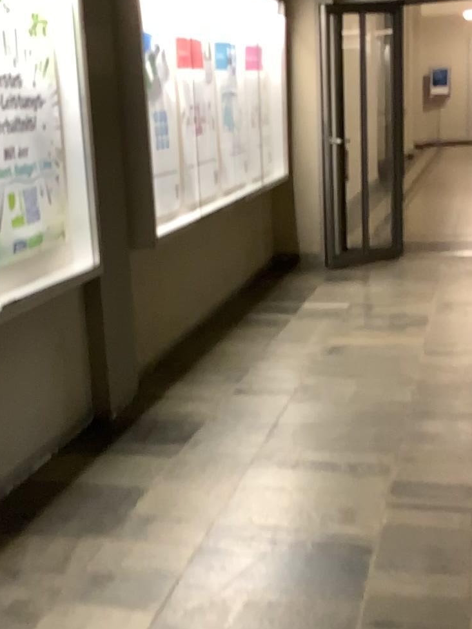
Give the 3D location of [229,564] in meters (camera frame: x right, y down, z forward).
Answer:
(-0.02, 0.80, 3.25)

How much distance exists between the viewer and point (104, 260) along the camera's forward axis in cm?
465

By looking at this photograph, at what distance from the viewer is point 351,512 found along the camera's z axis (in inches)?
143

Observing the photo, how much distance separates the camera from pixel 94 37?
15.1 feet

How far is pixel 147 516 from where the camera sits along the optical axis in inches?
144

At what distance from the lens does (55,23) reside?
14.0 feet

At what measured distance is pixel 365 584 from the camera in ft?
10.2

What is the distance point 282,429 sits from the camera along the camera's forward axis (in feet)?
14.7

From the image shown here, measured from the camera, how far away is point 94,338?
468 cm

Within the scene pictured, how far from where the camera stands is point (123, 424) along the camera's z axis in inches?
187

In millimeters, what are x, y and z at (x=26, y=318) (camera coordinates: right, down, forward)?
(-847, 16, 4124)
